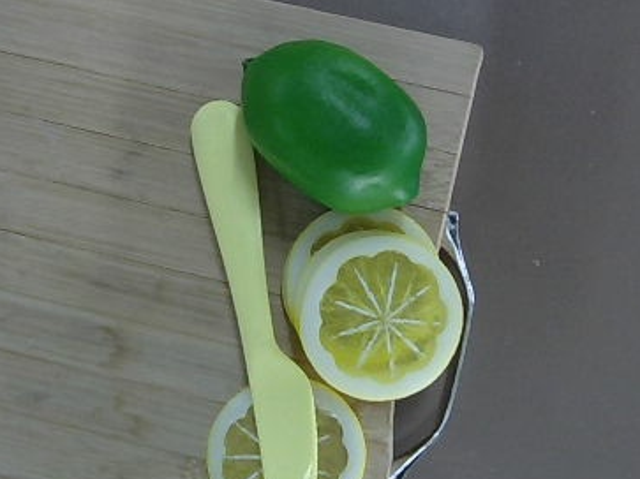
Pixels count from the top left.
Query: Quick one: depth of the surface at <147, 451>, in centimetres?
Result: The camera sees the surface at <147, 451> at a depth of 30.8 cm.
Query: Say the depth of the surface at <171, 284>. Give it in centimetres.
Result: The distance from the camera to the surface at <171, 284> is 30.8 cm.
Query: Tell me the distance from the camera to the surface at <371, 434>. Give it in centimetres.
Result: From the lens, the surface at <371, 434> is about 30.6 cm away.
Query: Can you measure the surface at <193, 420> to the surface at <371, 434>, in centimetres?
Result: A string stretched from the surface at <193, 420> to the surface at <371, 434> would measure 6.7 cm.
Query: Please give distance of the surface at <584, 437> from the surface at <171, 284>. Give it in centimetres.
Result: Taking depth into account, the surface at <584, 437> and the surface at <171, 284> are 16.9 cm apart.
